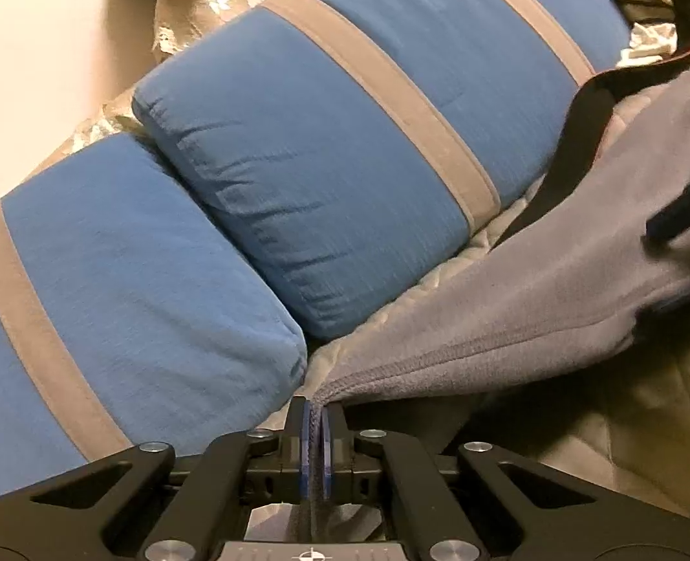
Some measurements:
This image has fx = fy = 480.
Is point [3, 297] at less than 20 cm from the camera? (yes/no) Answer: No.
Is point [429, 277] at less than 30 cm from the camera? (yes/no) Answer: No.
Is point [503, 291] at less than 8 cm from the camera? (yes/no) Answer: No.
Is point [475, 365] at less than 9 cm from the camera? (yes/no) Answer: No.
